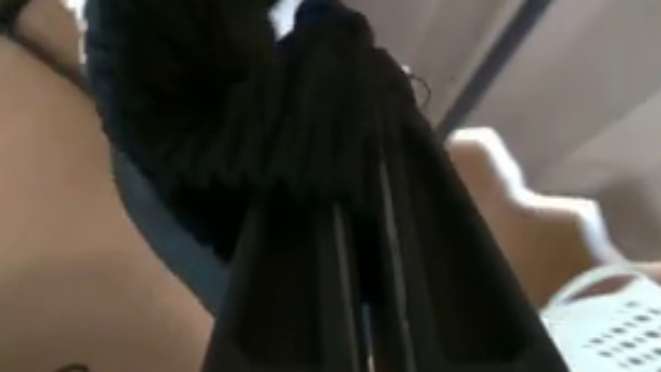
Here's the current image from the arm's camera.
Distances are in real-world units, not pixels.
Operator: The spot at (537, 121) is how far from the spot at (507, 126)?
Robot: 97 mm
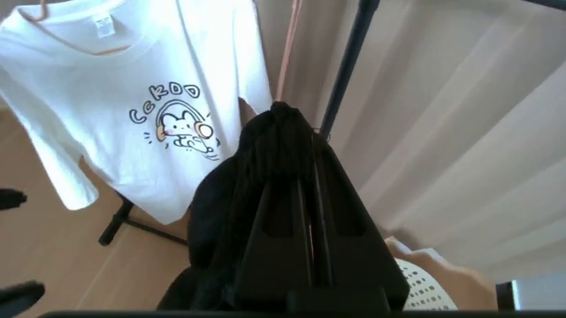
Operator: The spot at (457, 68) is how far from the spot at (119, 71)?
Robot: 648 mm
